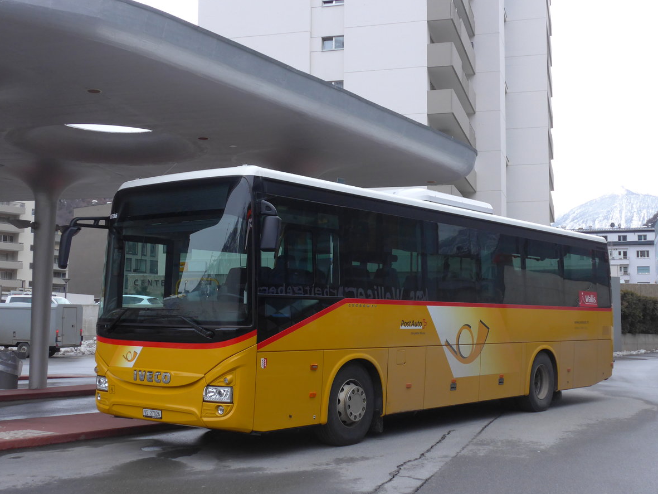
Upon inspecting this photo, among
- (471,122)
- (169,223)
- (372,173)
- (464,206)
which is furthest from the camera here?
(471,122)

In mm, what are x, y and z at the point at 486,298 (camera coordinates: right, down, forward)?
(2524, 825, 12260)

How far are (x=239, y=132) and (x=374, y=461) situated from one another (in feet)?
25.2

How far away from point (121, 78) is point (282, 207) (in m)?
3.92

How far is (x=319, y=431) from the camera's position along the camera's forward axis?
9.40m

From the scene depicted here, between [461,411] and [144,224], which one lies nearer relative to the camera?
[144,224]

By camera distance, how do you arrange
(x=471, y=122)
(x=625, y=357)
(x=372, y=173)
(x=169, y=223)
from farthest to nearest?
(x=471, y=122)
(x=625, y=357)
(x=372, y=173)
(x=169, y=223)

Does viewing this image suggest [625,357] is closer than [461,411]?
No

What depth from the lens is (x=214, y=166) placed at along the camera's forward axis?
17461 mm

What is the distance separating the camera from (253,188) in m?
8.58

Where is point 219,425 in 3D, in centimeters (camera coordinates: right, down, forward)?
(-117, 190, 815)

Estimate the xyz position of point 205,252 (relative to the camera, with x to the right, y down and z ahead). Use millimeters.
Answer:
(-1373, 65, 8541)

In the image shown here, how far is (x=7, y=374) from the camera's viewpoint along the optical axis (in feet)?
52.6

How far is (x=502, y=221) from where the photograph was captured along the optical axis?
12.9 metres

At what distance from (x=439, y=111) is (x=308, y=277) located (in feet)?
93.3

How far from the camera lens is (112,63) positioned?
35.2 feet

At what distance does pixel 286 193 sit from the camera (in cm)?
900

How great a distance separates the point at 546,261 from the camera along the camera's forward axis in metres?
13.9

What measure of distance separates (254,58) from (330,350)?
5.28 metres

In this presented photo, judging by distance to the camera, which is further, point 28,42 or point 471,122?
point 471,122

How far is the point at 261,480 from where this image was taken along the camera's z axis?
7474 millimetres

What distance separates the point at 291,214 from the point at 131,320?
223 cm

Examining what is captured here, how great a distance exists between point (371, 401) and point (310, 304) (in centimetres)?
173
